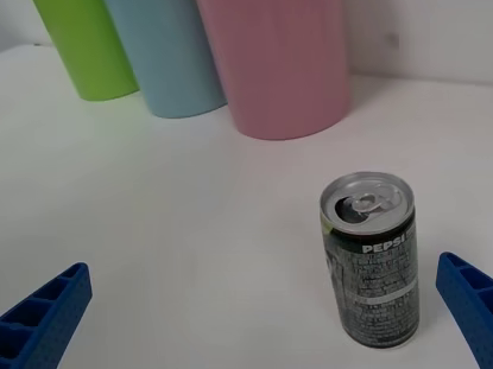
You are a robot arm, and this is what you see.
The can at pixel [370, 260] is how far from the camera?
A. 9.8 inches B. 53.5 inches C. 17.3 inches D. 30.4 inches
A
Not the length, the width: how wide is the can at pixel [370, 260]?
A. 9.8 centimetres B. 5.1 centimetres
B
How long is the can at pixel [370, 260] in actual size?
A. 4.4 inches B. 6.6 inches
A
